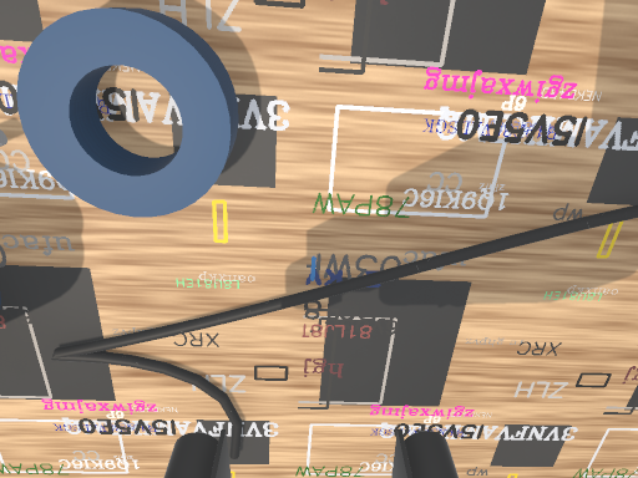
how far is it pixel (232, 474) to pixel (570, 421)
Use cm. Roughly 17.4 cm in a straight line.
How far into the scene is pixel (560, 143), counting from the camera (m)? The depth is 0.158 m.
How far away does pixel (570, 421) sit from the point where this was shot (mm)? That's 224 mm.
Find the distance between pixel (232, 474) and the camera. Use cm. It's 23.3 cm away.
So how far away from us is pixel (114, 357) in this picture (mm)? That's 189 mm.
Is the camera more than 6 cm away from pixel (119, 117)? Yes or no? Yes.
